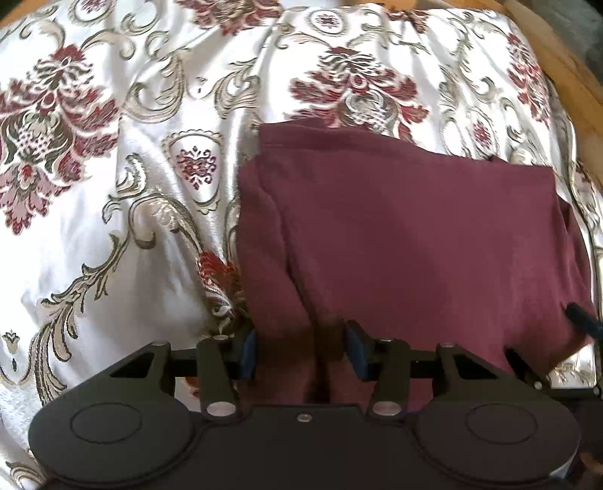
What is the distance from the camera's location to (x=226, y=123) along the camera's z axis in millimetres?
207

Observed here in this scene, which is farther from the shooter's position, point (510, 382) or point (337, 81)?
point (337, 81)

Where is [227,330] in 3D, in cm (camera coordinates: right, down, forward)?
(-4.5, 4.1, 15.6)

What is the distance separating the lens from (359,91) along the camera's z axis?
0.258 metres

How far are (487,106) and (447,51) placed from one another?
10.6 centimetres

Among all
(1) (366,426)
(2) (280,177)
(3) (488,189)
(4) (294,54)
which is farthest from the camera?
(4) (294,54)

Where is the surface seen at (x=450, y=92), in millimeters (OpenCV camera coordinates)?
(192, -221, 289)

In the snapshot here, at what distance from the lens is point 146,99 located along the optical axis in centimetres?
18.8

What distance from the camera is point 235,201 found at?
17.9cm

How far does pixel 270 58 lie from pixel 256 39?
0.049 metres

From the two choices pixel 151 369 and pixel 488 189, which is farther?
pixel 488 189

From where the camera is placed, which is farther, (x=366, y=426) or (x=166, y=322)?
(x=166, y=322)

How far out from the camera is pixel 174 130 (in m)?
0.193

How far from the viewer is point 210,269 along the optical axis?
6.37 inches

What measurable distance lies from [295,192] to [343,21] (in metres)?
0.336

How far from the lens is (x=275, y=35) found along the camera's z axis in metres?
0.268

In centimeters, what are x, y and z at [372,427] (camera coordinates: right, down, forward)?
(1.5, 3.7, 5.3)

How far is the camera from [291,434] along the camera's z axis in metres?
0.052

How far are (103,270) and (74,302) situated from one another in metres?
0.032

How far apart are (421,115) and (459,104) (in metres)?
0.086

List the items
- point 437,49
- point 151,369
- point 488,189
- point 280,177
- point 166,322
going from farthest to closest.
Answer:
point 437,49 > point 488,189 > point 280,177 > point 166,322 > point 151,369

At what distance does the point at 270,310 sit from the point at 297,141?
0.120m

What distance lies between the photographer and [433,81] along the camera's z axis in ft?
0.925
